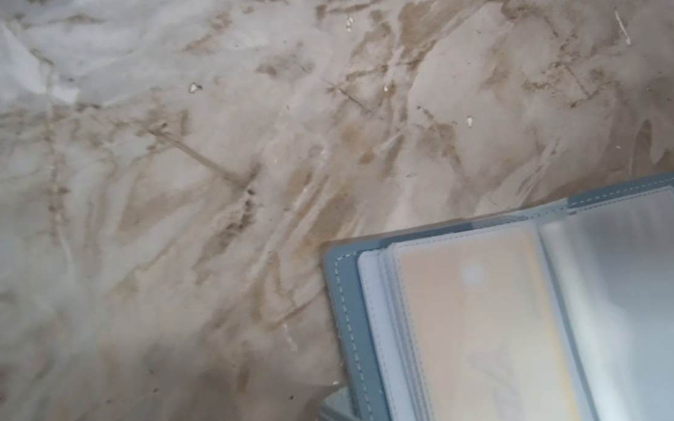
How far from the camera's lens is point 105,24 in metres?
0.142

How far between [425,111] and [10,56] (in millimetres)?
130

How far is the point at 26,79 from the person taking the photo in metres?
0.131

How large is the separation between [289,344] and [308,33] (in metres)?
0.103

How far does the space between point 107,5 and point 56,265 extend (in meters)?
0.079

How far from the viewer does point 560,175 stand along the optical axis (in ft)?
0.547

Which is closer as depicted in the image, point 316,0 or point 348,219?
point 348,219

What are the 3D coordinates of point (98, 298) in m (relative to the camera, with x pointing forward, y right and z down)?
(0.116, -0.065, 0.023)

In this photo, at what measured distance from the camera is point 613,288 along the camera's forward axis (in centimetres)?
14.3

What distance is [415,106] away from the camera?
6.29 inches

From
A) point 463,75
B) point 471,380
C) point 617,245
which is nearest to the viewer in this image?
point 471,380

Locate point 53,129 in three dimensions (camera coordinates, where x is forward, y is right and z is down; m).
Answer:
(0.128, -0.080, -0.021)

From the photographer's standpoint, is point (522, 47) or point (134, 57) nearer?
point (134, 57)

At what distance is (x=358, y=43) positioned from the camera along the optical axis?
0.162 meters

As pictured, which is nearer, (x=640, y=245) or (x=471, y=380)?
(x=471, y=380)

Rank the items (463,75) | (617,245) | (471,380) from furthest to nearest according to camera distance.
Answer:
1. (463,75)
2. (617,245)
3. (471,380)

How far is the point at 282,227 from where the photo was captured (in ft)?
0.439

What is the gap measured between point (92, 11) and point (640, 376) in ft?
0.708

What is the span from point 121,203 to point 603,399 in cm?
16.7

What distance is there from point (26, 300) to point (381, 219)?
103mm

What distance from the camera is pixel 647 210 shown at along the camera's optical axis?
0.153m

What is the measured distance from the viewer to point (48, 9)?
139mm

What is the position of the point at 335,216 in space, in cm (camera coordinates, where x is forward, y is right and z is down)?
(13.9, 0.0, 0.3)
